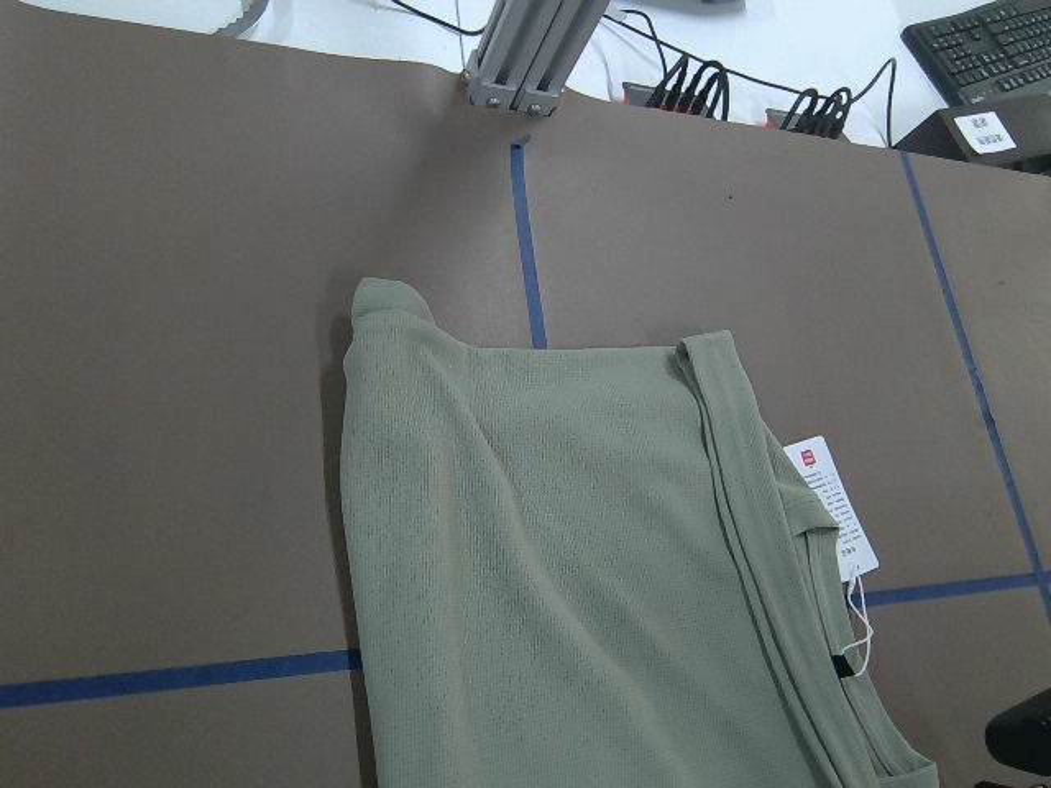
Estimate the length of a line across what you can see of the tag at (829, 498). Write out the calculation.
Actual span ≈ 10.0 cm
Edges: (804, 441), (861, 573)
Span in pixels = √((861 − 804)² + (573 − 441)²) = 144 px
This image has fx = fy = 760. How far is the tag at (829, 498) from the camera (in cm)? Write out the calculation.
Distance = focal length × actual span / span in pixels = 760 × 10.0 / 144 = 52.8 cm
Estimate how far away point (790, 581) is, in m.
0.500
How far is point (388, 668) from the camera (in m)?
0.392
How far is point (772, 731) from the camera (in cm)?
46.3
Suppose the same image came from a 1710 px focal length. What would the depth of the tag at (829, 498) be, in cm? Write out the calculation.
Distance = focal length × actual span / span in pixels = 1710 × 10.0 / 144 = 118.8 cm
